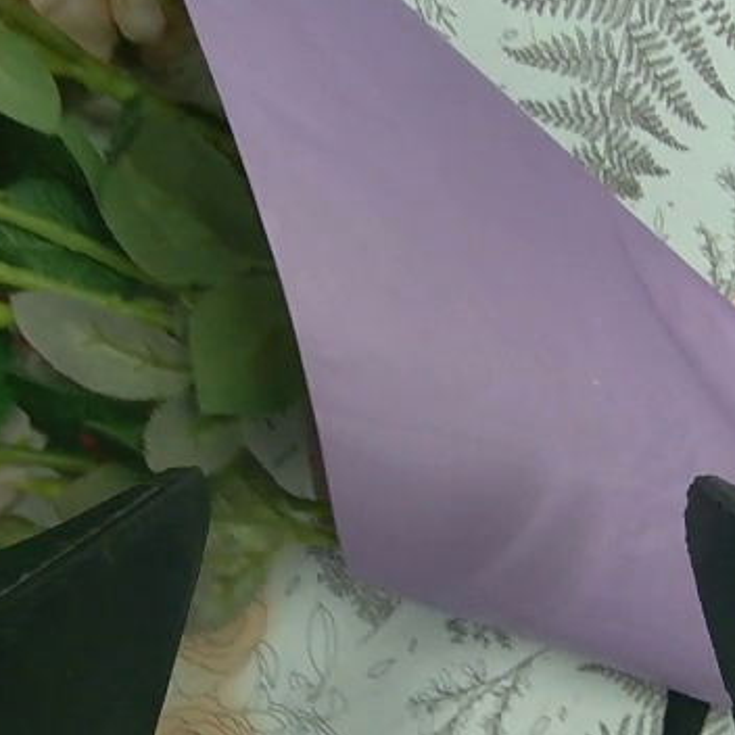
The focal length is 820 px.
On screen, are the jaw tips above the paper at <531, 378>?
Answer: no
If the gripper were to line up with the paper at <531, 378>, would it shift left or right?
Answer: right
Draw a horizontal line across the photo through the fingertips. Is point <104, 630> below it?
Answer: yes
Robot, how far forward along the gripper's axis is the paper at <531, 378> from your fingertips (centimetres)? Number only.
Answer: 3.2
